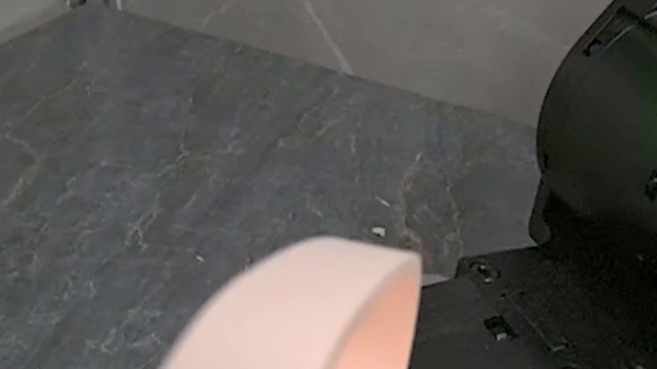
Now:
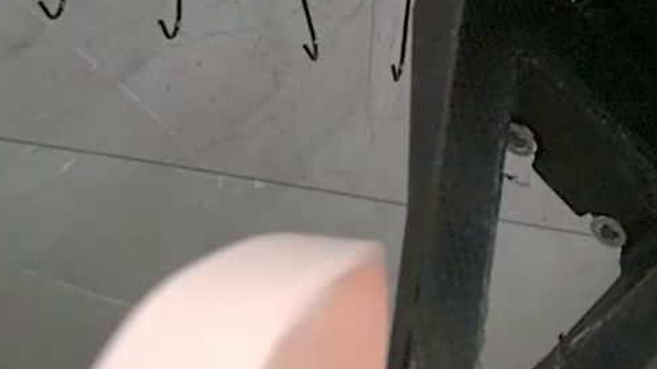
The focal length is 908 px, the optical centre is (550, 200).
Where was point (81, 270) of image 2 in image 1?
out of view
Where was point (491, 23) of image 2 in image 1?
moved
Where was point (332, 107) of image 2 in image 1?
out of view
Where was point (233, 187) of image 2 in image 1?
out of view
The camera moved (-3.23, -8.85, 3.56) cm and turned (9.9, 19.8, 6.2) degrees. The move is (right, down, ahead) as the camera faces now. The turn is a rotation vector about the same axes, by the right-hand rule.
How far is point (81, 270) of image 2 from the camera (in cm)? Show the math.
Match in image 1: out of view, so can't triangulate
Depth ≈ 67.5 cm
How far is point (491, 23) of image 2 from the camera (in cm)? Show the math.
Match in image 1: it moved, so can't triangulate
Depth ≈ 12.6 cm
